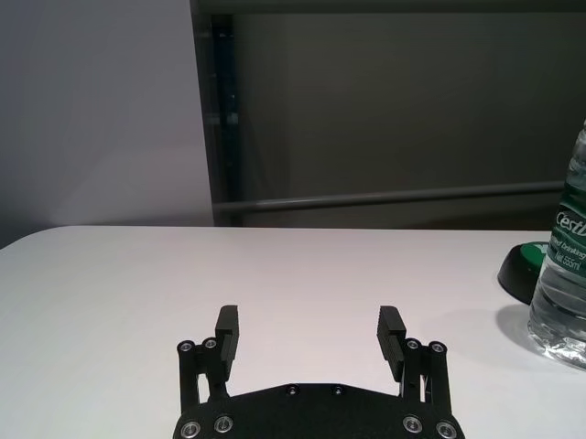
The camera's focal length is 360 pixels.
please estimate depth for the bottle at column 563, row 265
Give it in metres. That's 0.231 m.
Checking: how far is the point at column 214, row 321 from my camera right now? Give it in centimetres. Approximately 29.5 cm.
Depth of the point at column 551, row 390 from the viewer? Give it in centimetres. The depth is 22.2 cm.
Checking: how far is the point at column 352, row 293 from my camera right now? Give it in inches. About 13.0 in from the camera.
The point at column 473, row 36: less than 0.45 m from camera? Nope.
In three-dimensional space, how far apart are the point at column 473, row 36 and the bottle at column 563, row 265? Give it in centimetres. About 75.1 cm apart.
